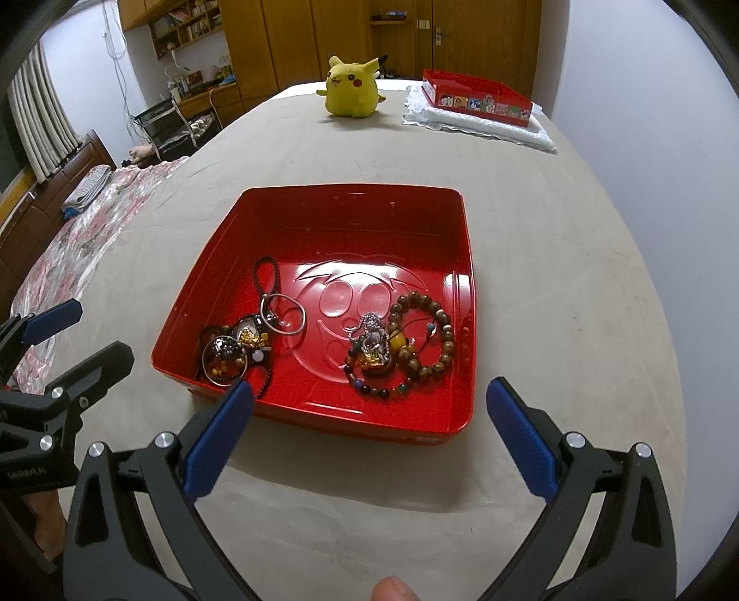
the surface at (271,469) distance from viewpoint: 19.2 cm
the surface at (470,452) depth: 19.2 cm
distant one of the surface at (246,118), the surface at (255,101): the surface at (255,101)
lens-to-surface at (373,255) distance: 30.9 cm
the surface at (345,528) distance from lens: 16.4 cm
